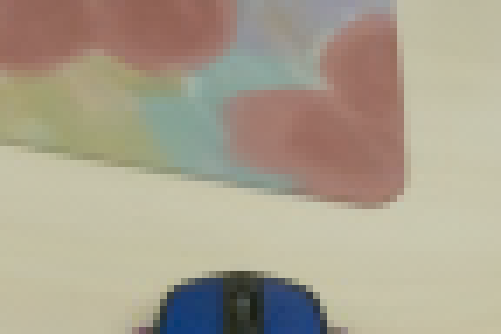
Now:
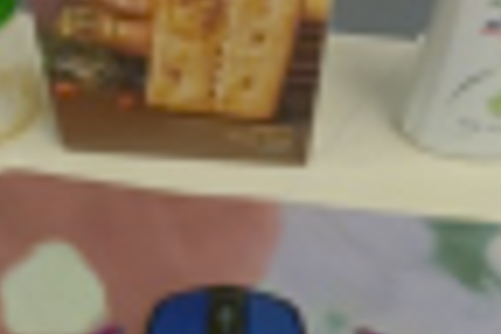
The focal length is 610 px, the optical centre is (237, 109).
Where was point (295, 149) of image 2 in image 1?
out of view
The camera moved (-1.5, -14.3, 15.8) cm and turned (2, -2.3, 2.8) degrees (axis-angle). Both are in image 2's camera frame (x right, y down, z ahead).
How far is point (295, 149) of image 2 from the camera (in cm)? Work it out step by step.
Match in image 1: out of view, so can't triangulate
Estimated depth ~ 27.1 cm
